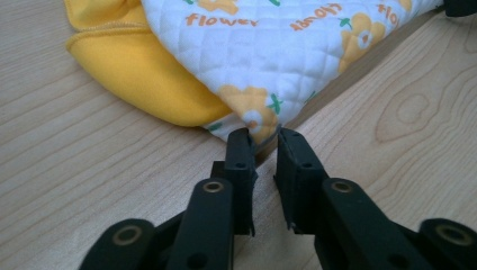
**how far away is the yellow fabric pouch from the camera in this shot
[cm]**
From the lens, the yellow fabric pouch is about 11.9 cm away.

